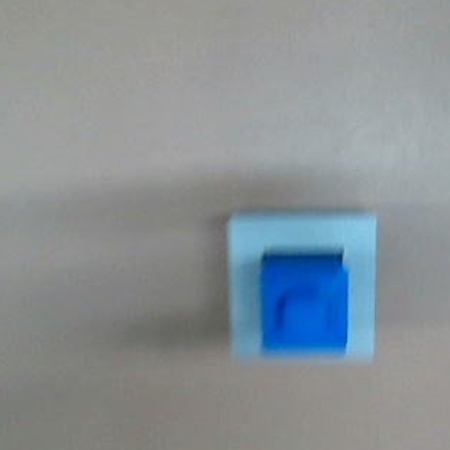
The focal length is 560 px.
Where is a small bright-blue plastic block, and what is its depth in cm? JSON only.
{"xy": [304, 287], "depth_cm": 31.8}
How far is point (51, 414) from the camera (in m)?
0.448
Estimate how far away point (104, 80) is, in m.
0.404
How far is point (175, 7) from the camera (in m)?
0.396
